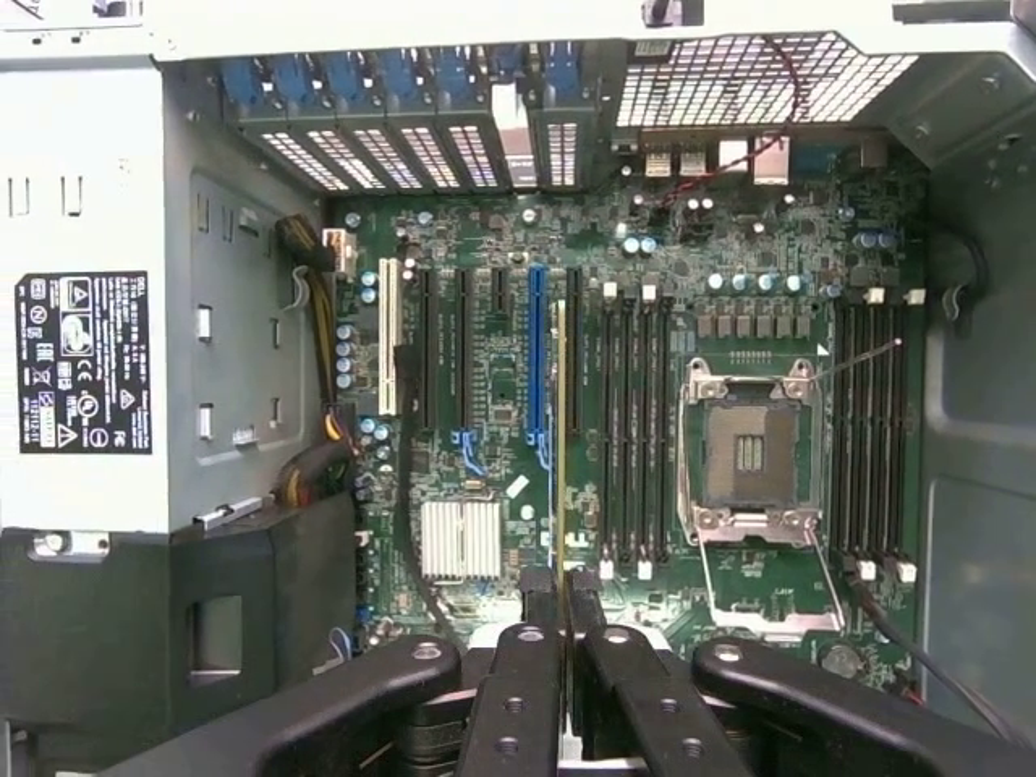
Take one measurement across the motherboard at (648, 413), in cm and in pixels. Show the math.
Real size ~ 31.0 cm
Edges: (343, 410), (914, 417)
Size in pixels = sqrt((914 - 343)**2 + (417 - 410)**2) = 571 px
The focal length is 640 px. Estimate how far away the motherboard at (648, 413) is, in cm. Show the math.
Depth = focal length * real size / size in pixels = 640 * 31.0 / 571 = 34.7 cm
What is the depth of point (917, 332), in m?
0.338
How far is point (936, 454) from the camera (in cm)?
33.0
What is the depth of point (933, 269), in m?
0.333
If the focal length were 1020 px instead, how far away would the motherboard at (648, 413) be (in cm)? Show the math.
Depth = focal length * real size / size in pixels = 1020 * 31.0 / 571 = 55.4 cm
